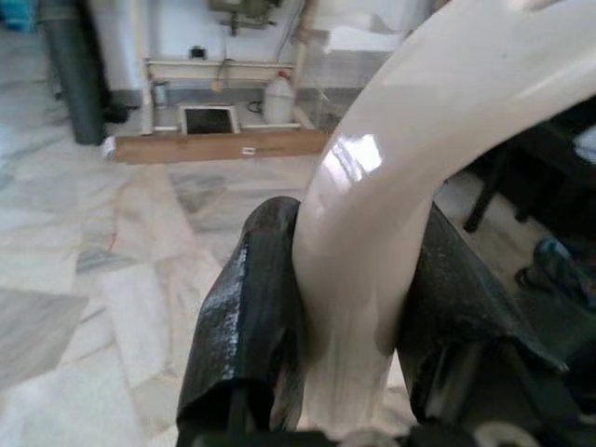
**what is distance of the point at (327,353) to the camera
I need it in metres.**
around 0.075m

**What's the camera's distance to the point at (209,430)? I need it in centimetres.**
around 8.0cm

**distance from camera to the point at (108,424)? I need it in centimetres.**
around 75.9cm

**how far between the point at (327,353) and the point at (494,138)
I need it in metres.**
around 0.056m

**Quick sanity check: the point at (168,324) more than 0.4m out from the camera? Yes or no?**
yes

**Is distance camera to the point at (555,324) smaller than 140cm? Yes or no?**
yes

